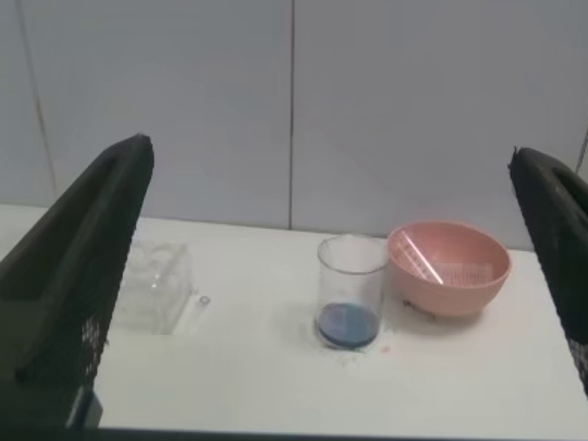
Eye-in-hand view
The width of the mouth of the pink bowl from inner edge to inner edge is 14.4 cm.
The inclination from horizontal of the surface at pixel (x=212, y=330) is 0 degrees.
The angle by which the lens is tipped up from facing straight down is 60 degrees.
